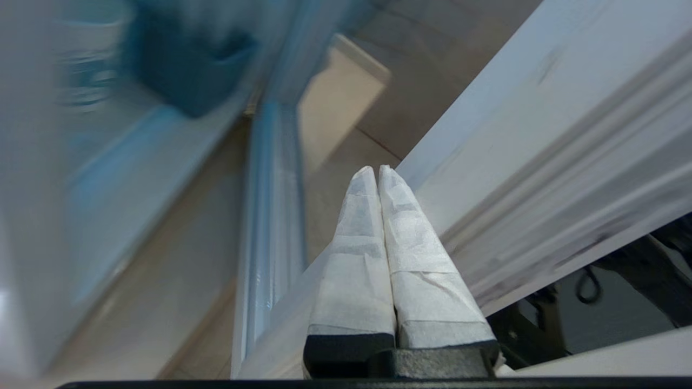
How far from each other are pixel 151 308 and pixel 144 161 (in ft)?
0.434

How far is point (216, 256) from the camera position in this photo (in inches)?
13.95

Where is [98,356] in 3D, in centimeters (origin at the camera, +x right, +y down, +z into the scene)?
(-18.3, 11.6, 26.1)

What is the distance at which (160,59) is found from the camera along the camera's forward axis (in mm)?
326

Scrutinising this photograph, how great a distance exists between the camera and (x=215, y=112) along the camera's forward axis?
1.301 feet

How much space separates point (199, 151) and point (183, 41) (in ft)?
0.343

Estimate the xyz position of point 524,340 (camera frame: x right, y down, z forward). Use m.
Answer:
(0.255, 0.199, 0.496)

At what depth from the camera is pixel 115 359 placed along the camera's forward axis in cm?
26.4

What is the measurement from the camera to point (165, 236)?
1.099 feet

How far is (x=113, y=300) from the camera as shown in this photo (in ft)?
0.930

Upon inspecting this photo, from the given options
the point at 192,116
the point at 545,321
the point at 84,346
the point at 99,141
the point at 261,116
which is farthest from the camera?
the point at 545,321

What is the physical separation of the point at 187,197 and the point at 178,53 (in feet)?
0.468

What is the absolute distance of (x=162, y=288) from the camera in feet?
1.015

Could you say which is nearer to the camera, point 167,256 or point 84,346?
point 84,346

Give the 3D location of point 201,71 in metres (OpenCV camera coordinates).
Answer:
(-0.135, -0.122, 0.331)

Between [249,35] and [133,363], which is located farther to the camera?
[249,35]

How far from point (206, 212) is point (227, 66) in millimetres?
151

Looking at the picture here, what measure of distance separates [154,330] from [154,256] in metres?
0.066

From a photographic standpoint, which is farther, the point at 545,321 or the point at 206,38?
the point at 545,321

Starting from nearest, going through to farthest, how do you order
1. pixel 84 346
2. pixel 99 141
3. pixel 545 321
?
pixel 84 346
pixel 99 141
pixel 545 321

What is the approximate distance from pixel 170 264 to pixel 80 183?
0.324 ft

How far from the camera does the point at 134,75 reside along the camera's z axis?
34.3 centimetres

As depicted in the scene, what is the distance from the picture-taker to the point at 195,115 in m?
0.372
